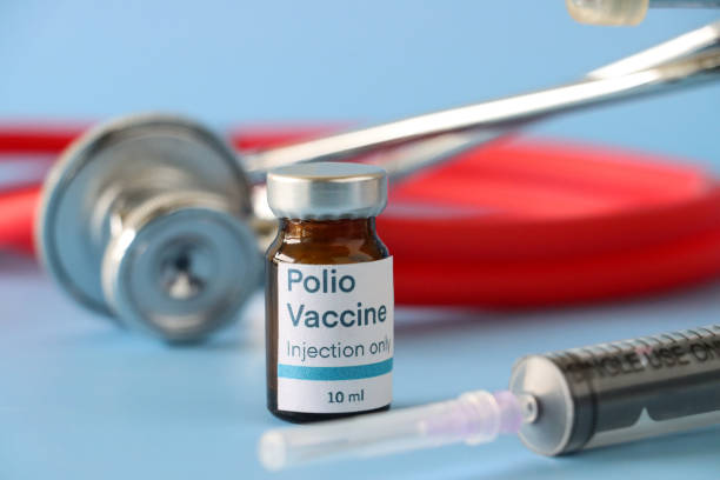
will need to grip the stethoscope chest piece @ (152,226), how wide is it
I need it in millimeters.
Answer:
44 mm
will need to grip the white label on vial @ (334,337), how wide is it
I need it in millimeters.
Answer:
25 mm
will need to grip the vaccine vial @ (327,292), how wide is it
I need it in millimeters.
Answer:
21 mm
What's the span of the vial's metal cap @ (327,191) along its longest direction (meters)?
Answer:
0.020 m
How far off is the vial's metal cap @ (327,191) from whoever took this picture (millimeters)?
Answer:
308 mm
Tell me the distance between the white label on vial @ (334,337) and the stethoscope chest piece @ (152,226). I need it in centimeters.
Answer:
6.4 cm
